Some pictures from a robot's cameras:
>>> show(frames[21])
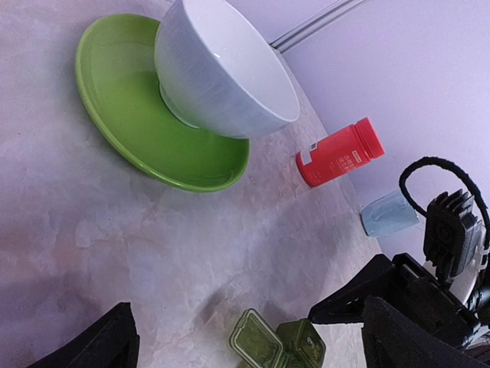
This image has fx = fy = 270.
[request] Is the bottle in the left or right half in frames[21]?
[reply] Right
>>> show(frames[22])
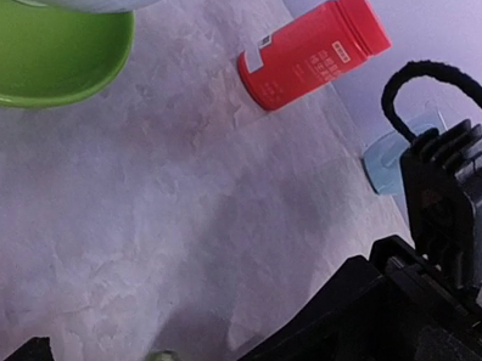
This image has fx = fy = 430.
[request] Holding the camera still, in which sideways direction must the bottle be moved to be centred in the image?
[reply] Left
